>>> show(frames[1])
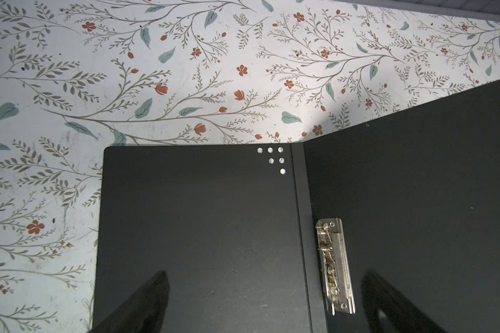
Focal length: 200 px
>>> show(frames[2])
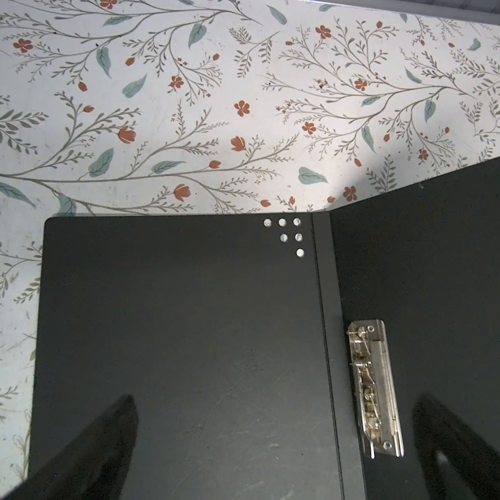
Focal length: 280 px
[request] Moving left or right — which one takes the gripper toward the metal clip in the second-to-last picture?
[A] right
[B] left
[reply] A
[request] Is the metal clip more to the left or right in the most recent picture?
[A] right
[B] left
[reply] A
